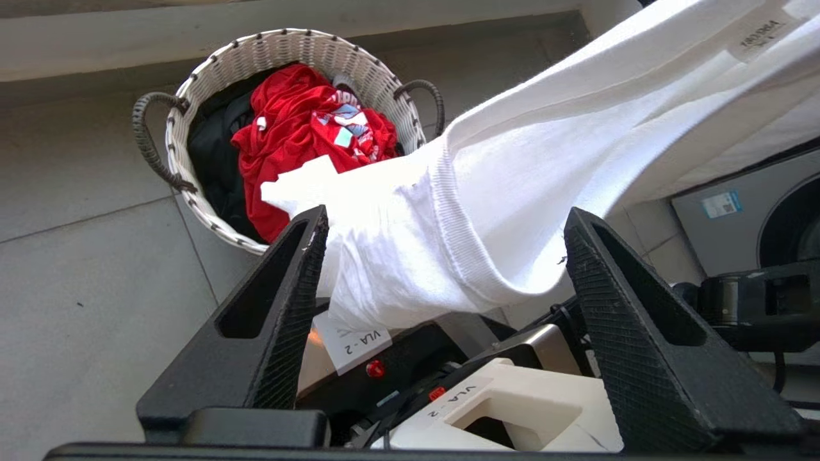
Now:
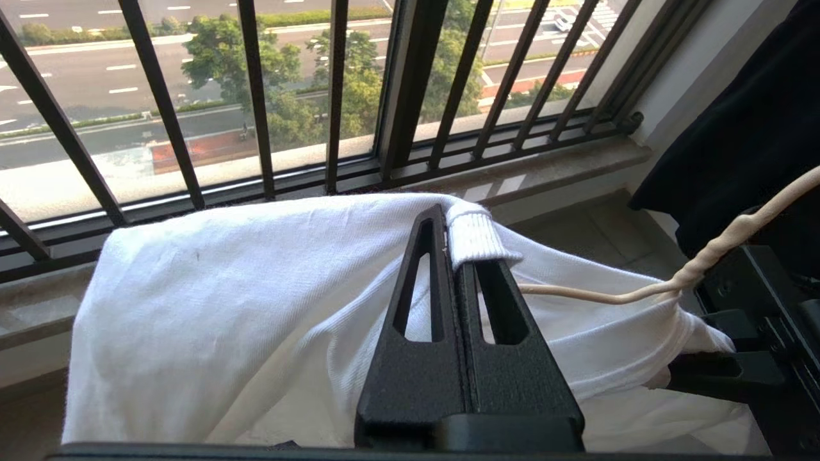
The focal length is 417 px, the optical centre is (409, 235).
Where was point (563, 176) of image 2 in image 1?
out of view
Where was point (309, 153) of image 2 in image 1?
out of view
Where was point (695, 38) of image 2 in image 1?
out of view
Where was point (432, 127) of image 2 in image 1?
out of view
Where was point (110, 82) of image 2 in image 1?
out of view
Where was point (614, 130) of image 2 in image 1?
out of view
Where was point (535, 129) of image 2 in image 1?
out of view
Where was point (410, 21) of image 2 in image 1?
out of view
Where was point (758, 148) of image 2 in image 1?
out of view
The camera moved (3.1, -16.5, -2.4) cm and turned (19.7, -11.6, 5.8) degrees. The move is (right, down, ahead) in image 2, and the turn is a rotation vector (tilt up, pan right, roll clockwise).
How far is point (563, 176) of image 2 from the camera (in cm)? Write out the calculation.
In image 1: out of view, so can't triangulate
Estimated depth: about 115.5 cm
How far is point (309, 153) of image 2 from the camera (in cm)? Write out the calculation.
In image 1: out of view, so can't triangulate
Estimated depth: about 92.5 cm
